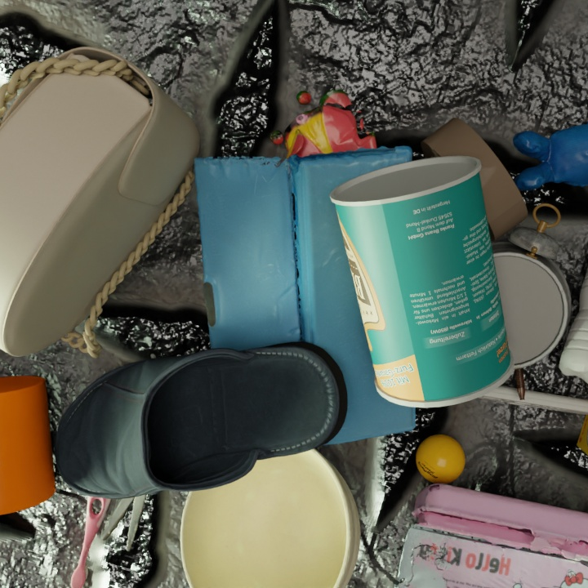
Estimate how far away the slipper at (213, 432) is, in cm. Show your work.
Edge pixels: (53, 445), (341, 397)
Actual size parallel to the image plane ≈ 22.2 cm
Size in pixels = √((341 - 53)² + (445 - 397)²) = 292 px
Focal length ≈ 750 px
Distance from the camera = focal length · actual size / size in pixels = 750 · 22.2 / 292 = 57.0 cm
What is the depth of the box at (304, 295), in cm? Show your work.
Edge pixels: (330, 154), (332, 444)
Actual size parallel to the image plane ≈ 22.6 cm
Size in pixels = √((332 - 330)² + (444 - 154)²) = 290 px
Distance from the camera = focal length · actual size / size in pixels = 750 · 22.6 / 290 = 58.4 cm
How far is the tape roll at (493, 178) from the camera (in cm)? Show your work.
Edge pixels: (438, 129), (518, 224)
Actual size parallel to the image plane ≈ 9.5 cm
Size in pixels = √((518 - 438)² + (224 - 129)²) = 124 px
Distance from the camera = focal length · actual size / size in pixels = 750 · 9.5 / 124 = 57.5 cm
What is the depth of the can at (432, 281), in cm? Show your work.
Edge pixels: (405, 162), (459, 404)
Actual size parallel to the image plane ≈ 16.9 cm
Size in pixels = √((459 - 405)² + (404 - 162)²) = 248 px
Distance from the camera = focal length · actual size / size in pixels = 750 · 16.9 / 248 = 51.1 cm
